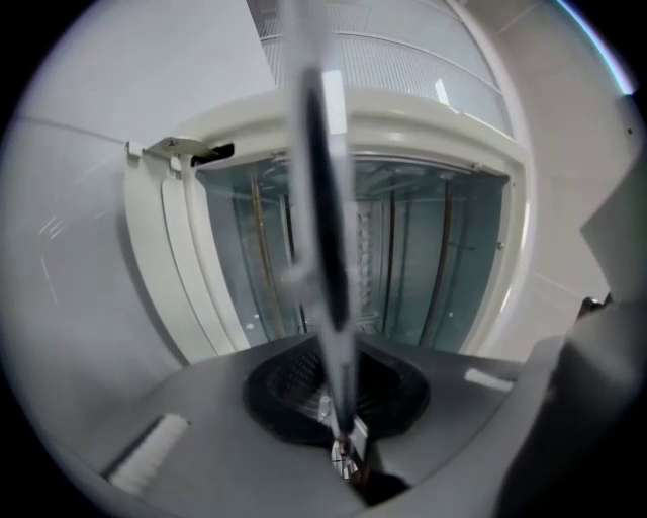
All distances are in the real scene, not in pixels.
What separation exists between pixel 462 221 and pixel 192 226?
208mm

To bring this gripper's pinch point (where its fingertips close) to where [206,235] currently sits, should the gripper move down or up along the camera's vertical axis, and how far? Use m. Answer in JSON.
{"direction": "up", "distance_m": 0.065}

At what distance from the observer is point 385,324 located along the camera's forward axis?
1.045ft

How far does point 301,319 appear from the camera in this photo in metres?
0.322

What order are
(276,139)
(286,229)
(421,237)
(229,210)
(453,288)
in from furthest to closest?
(286,229) → (421,237) → (453,288) → (229,210) → (276,139)

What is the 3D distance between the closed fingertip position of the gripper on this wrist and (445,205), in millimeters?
163

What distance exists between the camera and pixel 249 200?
14.5 cm

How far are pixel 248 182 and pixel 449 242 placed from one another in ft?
0.666

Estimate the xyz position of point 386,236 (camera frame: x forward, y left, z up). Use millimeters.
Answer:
(285, -118, 40)

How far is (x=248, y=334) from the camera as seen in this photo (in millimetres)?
129

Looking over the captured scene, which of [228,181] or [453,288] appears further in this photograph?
[453,288]

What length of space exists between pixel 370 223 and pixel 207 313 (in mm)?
304

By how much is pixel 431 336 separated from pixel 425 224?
15.4cm

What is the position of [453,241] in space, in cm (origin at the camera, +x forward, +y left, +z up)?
(13.2, -13.3, 1.6)

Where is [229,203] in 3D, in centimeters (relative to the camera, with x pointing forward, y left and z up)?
(11.4, 8.3, 4.6)

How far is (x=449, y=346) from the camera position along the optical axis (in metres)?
0.136

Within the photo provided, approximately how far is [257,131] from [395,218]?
25.2 centimetres

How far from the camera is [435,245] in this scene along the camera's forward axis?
6.42 inches

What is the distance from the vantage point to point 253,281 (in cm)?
15.0

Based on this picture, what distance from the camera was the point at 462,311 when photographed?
0.122 meters

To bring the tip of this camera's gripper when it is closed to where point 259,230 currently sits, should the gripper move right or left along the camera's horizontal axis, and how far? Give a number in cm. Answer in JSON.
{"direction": "left", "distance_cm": 6.6}

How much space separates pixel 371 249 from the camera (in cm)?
32.5

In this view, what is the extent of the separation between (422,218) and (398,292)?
14.8 centimetres

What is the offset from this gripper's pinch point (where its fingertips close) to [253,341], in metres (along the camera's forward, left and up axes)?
(0.024, 0.083, -0.033)

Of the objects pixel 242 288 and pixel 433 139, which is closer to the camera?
pixel 433 139

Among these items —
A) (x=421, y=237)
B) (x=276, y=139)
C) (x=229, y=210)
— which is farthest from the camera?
(x=421, y=237)

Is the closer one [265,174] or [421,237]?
[265,174]
